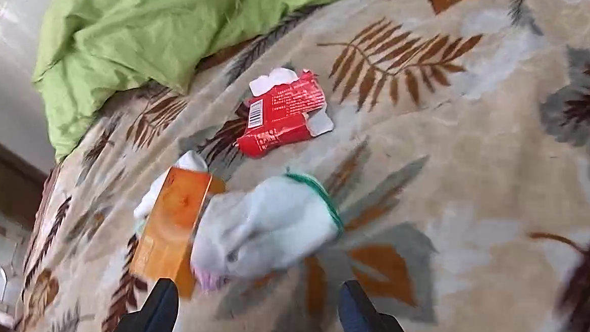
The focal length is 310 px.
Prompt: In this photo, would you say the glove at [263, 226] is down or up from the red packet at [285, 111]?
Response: down

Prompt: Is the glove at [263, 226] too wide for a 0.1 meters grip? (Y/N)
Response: N

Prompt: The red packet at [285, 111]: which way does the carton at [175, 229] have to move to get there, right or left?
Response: right

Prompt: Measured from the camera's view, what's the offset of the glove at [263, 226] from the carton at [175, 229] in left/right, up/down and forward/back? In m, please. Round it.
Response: right 0.07 meters, up 0.01 meters and back 0.05 meters

